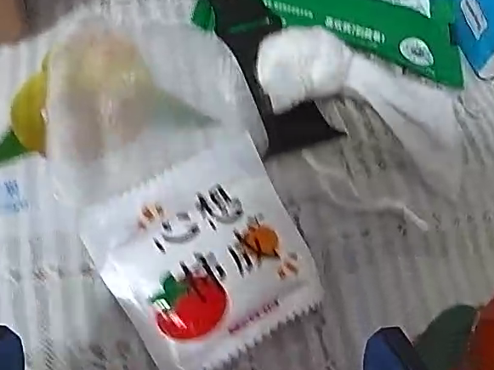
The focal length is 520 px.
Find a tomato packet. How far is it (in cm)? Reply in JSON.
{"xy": [204, 259], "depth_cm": 16.2}
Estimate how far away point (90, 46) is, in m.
0.20
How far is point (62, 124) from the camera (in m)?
0.17
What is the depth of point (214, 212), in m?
0.17
